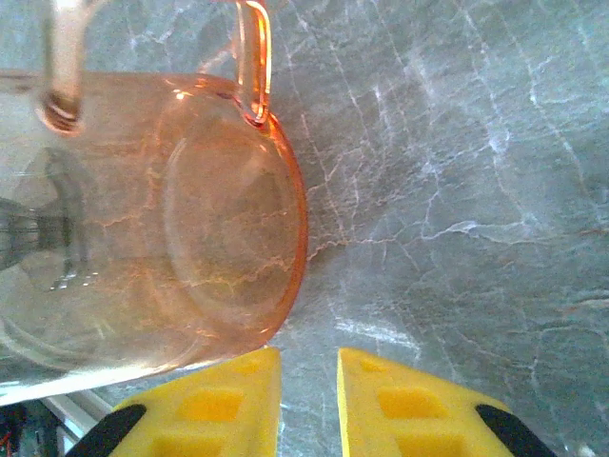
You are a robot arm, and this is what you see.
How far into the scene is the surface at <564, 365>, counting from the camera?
Approx. 0.084 m.
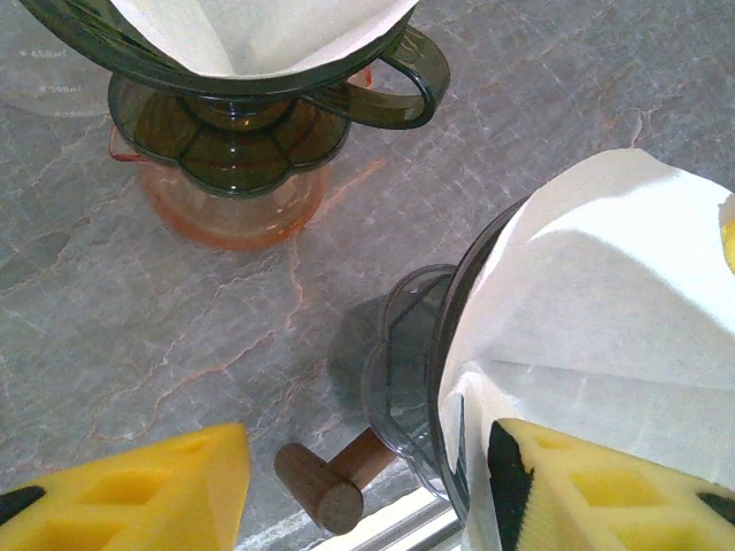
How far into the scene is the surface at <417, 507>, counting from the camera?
Approx. 0.257 m.
